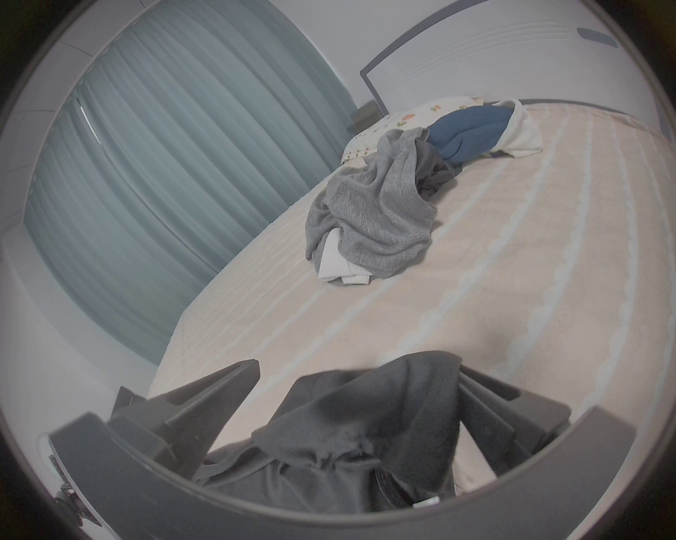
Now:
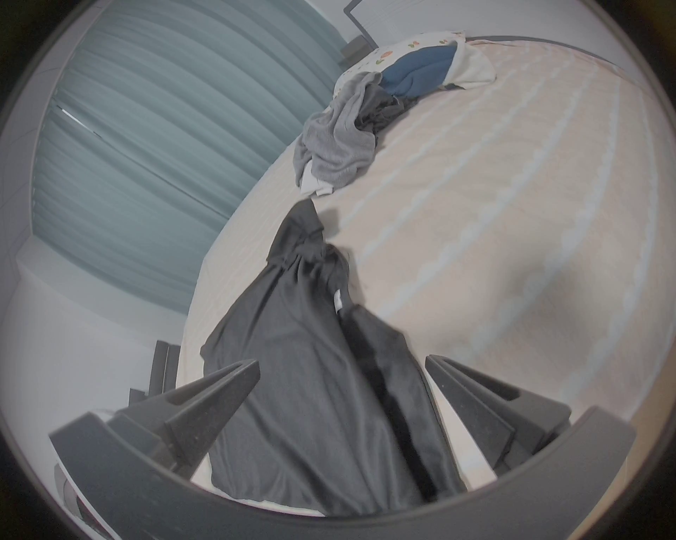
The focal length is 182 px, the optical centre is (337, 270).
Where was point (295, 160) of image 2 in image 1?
[309, 226]
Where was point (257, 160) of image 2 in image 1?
[255, 216]
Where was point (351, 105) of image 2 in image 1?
[402, 162]
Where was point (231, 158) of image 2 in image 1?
[230, 210]
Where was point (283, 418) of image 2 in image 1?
out of view
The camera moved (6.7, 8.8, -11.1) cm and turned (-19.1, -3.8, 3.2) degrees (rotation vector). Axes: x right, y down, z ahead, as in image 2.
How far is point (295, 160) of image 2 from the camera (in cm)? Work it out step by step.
Match in image 1: (309, 226)
Lens distortion: too large to triangulate
Depth ≈ 41.6 cm
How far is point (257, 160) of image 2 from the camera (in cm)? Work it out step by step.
Match in image 1: (255, 216)
Lens distortion: too large to triangulate
Depth ≈ 121.3 cm
